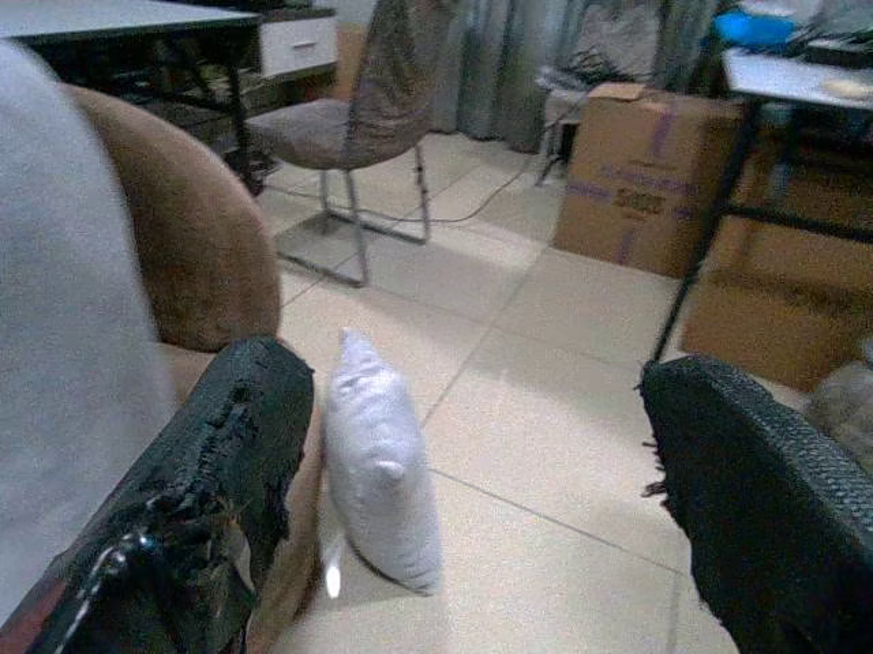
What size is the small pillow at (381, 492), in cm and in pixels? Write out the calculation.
Real span ≈ 40.6 cm
Endpoints: (354, 331), (397, 581)
Span in pixels = sqrt((397 - 354)^2 + (581 - 331)^2) = 254 px
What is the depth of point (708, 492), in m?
0.080
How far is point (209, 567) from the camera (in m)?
0.061
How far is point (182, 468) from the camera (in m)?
0.062
